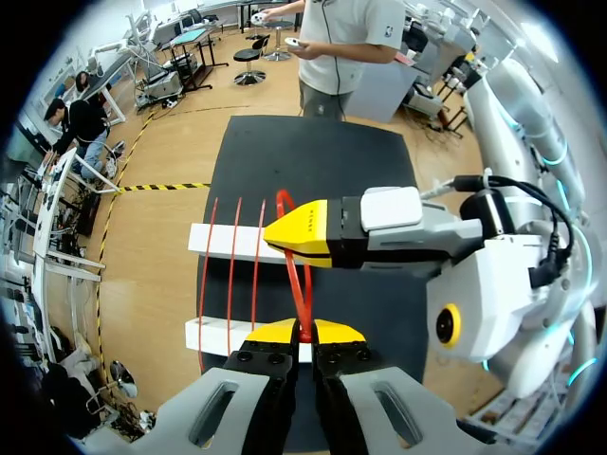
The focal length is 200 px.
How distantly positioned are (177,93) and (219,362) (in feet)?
8.199

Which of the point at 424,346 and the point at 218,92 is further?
the point at 218,92

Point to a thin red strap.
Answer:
(297, 283)

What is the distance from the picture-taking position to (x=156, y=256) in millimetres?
1165

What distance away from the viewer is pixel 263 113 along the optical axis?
1581 millimetres

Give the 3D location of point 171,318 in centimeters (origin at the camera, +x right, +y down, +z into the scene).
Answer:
(-95.4, 58.5, 107.4)

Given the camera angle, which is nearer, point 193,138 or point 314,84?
point 314,84

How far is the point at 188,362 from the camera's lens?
1.006 m

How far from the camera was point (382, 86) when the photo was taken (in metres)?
1.298

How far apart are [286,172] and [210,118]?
1558 mm

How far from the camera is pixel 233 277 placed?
49.1 cm

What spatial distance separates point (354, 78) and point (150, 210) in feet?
5.352

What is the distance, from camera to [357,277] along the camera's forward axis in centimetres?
52.7

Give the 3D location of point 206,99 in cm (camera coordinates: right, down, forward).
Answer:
(-108.2, -143.9, 157.4)

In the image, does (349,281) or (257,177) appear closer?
(349,281)

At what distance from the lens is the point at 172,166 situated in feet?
4.428

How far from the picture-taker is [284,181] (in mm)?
574

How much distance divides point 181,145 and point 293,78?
1430 millimetres
